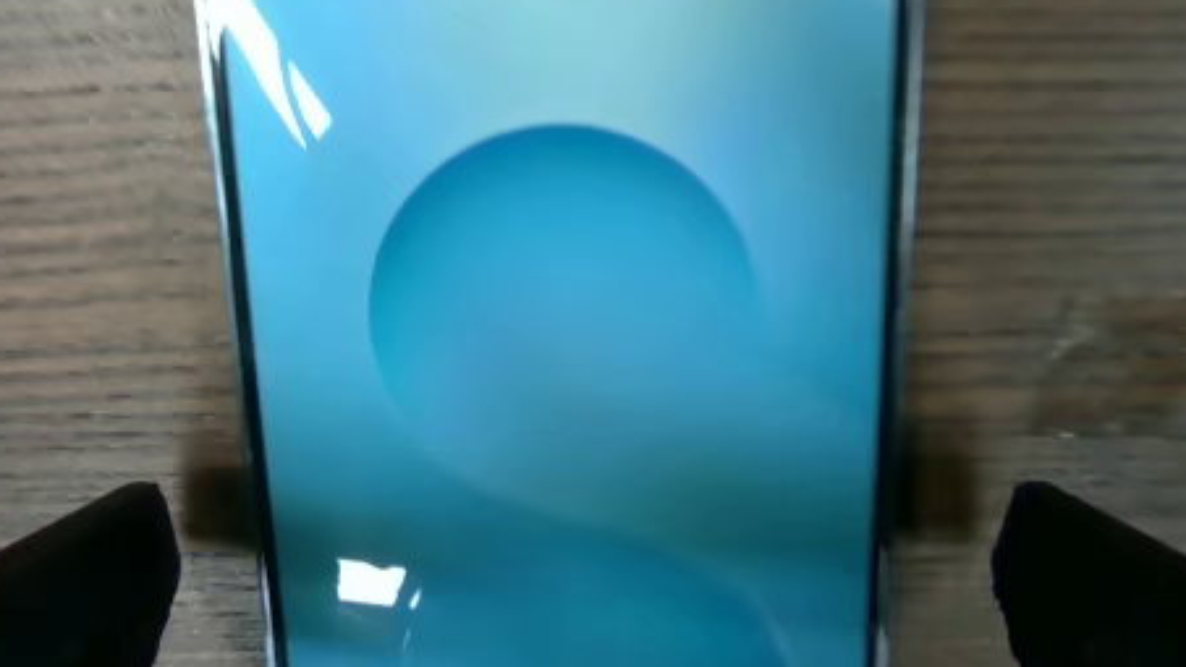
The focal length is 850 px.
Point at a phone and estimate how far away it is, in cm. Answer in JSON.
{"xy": [558, 56], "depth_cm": 8.7}
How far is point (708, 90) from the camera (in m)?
0.088
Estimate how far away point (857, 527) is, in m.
0.098
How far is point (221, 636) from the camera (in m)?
0.104
